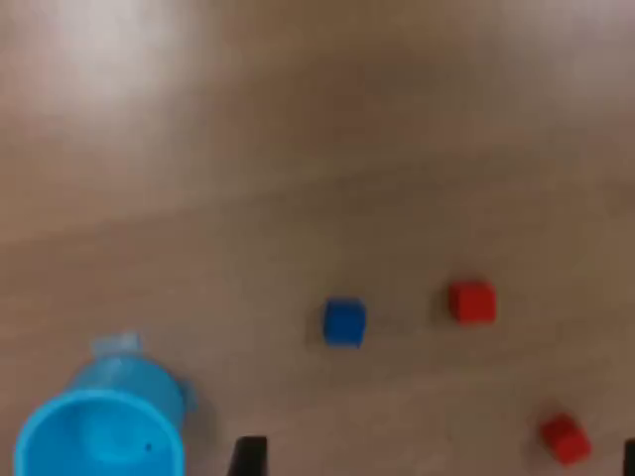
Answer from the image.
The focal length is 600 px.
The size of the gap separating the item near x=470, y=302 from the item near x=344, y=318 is 6.3 centimeters.
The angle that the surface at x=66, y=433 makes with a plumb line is 14 deg.
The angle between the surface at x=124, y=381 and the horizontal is 81 deg.
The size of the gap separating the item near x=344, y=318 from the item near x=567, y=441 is 16.8 centimeters.
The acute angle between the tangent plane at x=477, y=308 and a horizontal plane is 2 deg.
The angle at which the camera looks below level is 77 deg.
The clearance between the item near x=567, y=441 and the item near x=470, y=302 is 10.8 centimeters.
